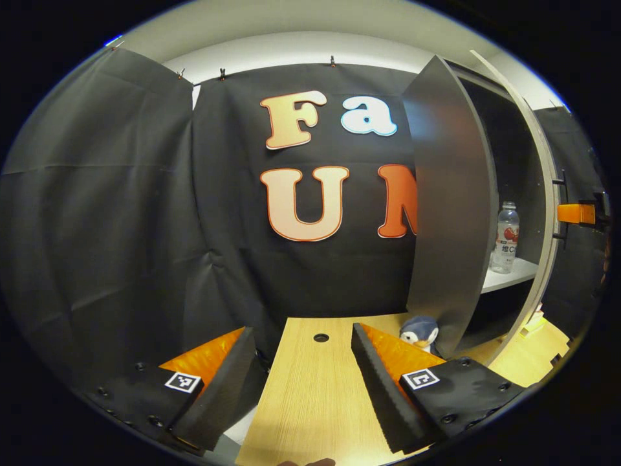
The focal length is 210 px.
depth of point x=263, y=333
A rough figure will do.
About 92 cm.
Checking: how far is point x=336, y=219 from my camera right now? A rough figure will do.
78 cm or so.
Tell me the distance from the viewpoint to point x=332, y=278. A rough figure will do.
Close to 81 cm.
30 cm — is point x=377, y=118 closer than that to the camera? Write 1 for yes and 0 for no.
0
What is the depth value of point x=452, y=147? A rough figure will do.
Close to 36 cm.
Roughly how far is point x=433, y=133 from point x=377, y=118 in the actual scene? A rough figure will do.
Best guess: 39 cm.
